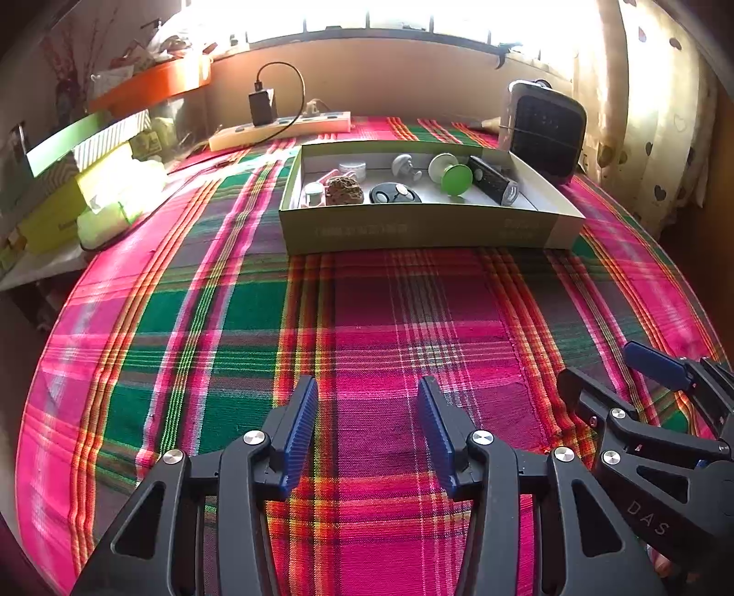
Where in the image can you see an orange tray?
[152, 85]

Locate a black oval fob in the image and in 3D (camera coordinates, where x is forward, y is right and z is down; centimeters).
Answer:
(395,194), at (20.1, 2.1, -8.9)

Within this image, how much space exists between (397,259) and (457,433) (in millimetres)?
130

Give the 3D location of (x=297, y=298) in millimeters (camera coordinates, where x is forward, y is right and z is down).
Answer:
(165, -41, -8)

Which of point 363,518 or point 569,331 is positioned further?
point 569,331

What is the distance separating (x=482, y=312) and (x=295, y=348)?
4.27 inches

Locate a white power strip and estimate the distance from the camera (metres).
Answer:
(325, 124), 0.387 metres

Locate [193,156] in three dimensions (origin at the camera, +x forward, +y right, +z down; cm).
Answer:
(39.9, -32.5, -29.2)

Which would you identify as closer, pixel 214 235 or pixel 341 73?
pixel 214 235

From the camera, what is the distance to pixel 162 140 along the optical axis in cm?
37.9

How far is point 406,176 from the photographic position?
268 millimetres

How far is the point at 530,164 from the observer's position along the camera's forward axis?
0.943 feet

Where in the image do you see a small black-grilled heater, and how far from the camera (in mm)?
[546, 131], 246 mm

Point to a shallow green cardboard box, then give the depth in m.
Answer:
(427, 227), 0.178 m

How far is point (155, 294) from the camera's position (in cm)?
17.0

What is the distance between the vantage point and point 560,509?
0.043 m

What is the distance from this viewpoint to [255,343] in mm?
145

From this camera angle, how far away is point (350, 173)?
0.781 feet

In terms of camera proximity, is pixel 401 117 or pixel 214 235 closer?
pixel 214 235

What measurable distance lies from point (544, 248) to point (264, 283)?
221 millimetres

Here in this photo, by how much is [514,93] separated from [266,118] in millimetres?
393

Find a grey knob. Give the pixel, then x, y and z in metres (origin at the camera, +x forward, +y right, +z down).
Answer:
(404, 165), at (0.250, 0.037, -0.144)

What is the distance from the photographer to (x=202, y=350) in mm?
141
